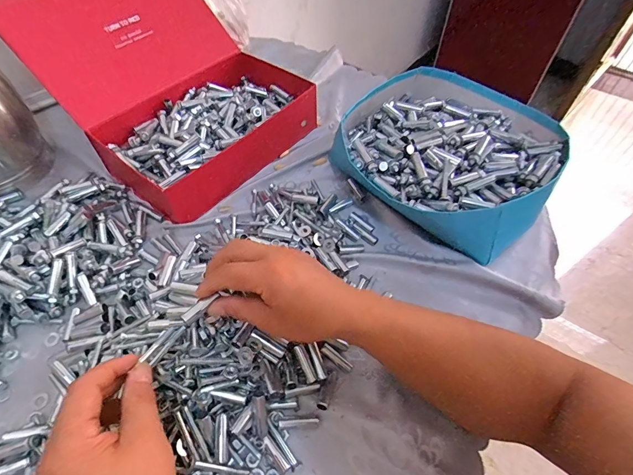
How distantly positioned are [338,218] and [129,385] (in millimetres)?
315

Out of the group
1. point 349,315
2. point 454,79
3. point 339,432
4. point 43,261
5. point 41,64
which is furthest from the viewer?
point 454,79

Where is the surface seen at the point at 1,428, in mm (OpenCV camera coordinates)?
(-307, 187, 338)

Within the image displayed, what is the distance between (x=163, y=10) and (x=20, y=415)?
0.583m

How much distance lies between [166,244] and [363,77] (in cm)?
51.1

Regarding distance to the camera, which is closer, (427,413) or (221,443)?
(221,443)

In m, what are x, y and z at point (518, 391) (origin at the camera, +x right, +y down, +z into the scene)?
(0.178, 0.136, 0.316)

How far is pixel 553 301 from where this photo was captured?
1.378ft

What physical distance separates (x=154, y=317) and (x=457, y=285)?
34.9cm

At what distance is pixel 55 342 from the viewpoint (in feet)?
1.276

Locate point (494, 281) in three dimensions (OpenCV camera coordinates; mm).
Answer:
(215, 53, 434)

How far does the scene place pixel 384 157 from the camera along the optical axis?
0.471m

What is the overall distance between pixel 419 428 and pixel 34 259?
0.463m

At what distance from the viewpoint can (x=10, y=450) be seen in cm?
31.9

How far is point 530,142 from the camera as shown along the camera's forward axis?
0.513m

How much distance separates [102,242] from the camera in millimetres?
457

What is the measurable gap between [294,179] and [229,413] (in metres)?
0.339

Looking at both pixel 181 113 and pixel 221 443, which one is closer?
pixel 221 443

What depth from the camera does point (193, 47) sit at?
0.591m

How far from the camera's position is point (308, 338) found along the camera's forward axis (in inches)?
12.26

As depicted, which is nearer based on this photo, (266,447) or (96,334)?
(266,447)

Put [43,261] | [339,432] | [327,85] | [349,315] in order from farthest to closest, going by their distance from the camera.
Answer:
1. [327,85]
2. [43,261]
3. [339,432]
4. [349,315]

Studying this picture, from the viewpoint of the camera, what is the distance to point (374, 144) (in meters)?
0.491
